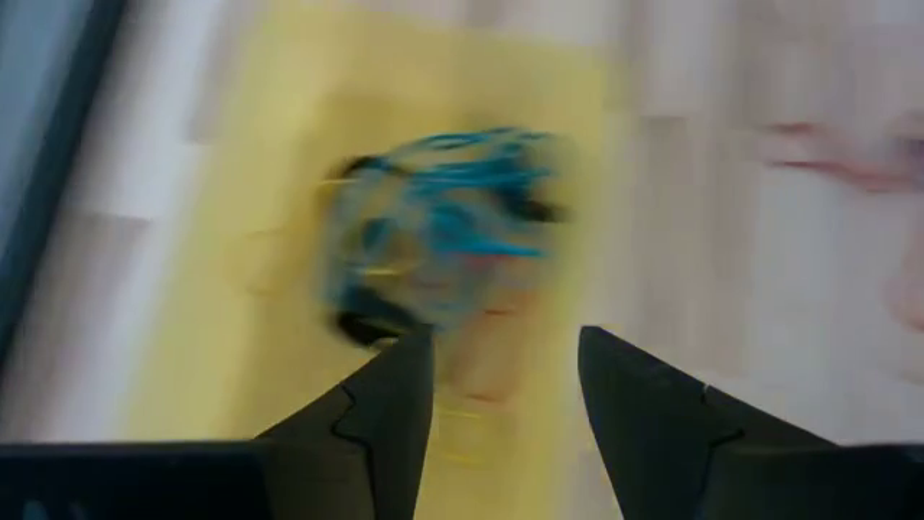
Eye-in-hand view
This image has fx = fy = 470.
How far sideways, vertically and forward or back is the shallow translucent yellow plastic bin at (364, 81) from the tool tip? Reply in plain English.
3.0 inches left, 2.5 inches up and 8.7 inches forward to get there.
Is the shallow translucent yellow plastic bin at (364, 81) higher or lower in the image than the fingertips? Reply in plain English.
The shallow translucent yellow plastic bin at (364, 81) is higher in the image.
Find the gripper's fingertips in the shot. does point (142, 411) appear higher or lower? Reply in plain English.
In the shot, point (142, 411) appears lower than the gripper's fingertips.
